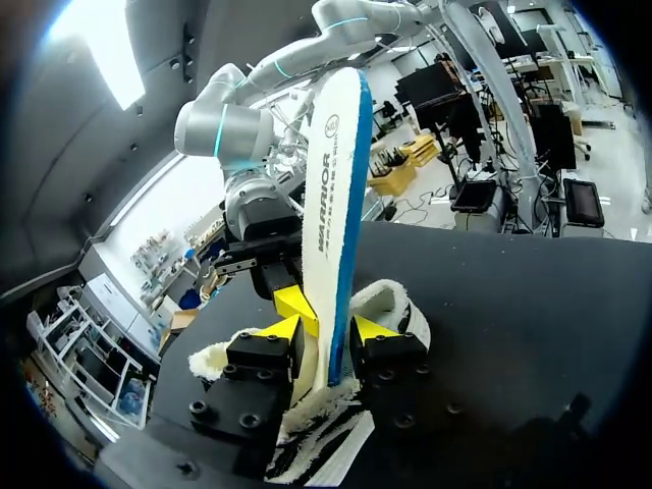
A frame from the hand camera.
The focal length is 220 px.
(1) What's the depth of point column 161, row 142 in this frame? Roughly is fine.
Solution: ~299 cm.
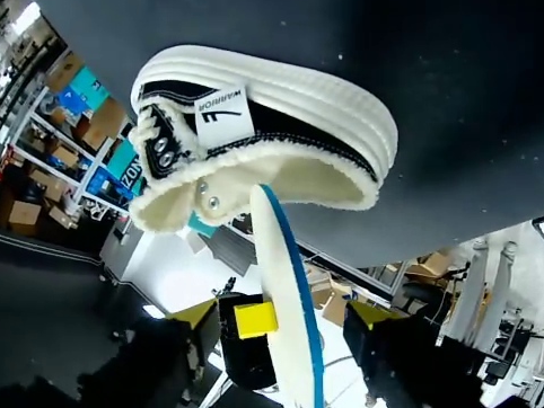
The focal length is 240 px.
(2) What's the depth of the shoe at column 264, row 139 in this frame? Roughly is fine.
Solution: ~12 cm.
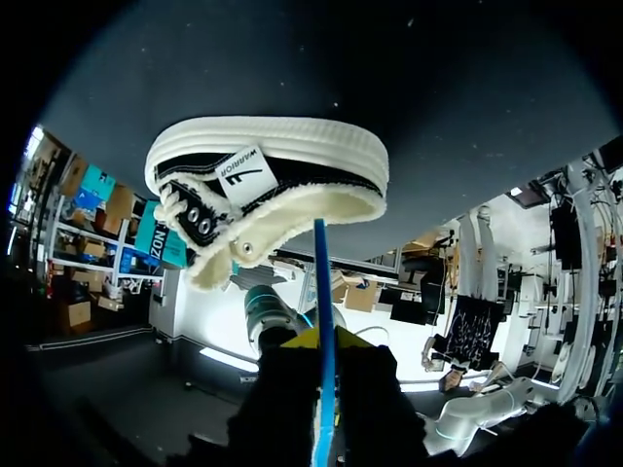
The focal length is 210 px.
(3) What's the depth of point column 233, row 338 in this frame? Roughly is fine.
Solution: ~338 cm.
